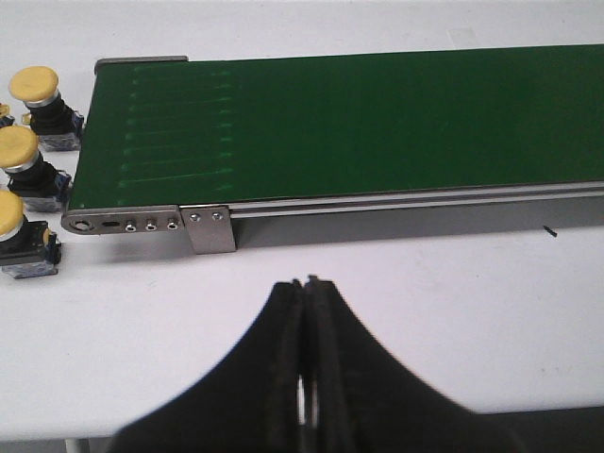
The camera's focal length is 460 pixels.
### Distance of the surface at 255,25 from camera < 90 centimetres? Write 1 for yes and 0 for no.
1

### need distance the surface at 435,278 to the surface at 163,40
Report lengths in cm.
39.0 centimetres.

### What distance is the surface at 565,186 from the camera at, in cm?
34.7 centimetres.

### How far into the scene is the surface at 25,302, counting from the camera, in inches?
14.1 inches.

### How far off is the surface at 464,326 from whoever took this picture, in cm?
35.7 centimetres.

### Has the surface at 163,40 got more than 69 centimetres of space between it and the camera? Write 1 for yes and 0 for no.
0

